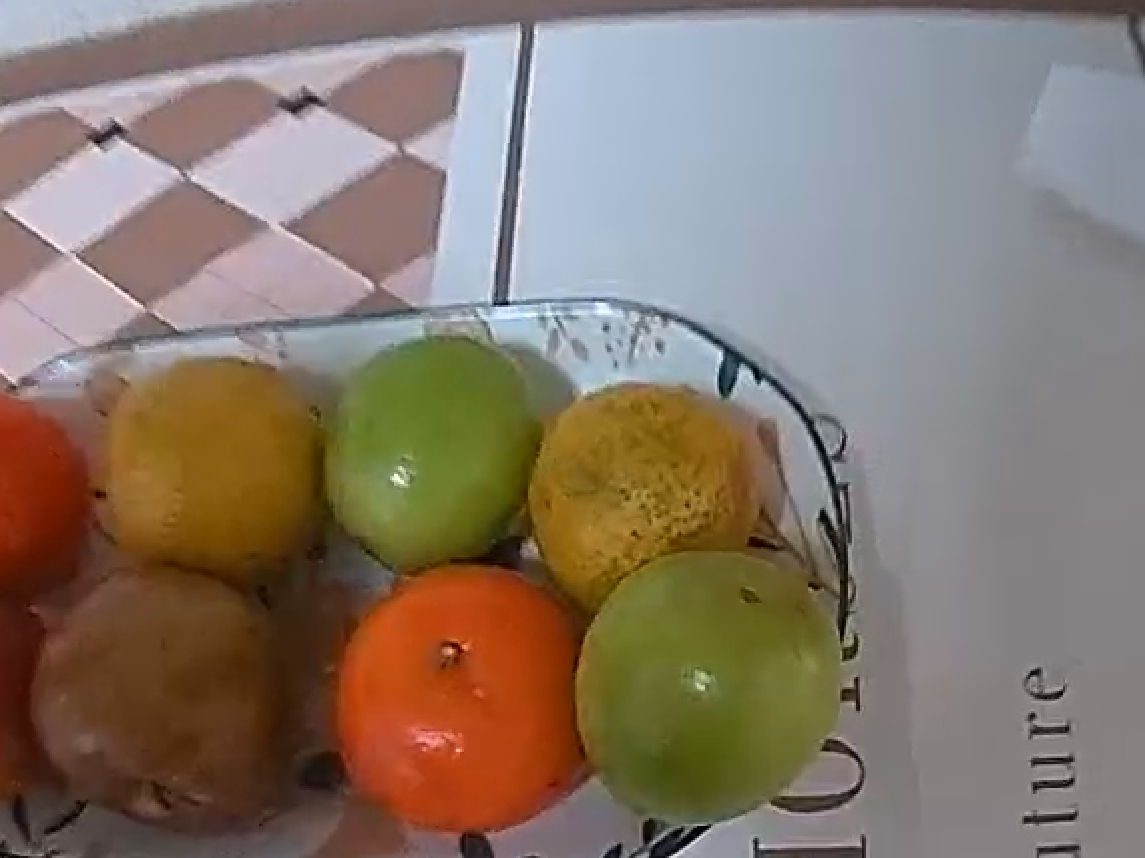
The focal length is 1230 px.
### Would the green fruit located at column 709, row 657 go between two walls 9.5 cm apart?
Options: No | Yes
Yes

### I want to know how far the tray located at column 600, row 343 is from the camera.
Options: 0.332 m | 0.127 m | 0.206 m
0.332 m

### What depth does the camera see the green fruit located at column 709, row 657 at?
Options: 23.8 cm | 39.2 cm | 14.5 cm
23.8 cm

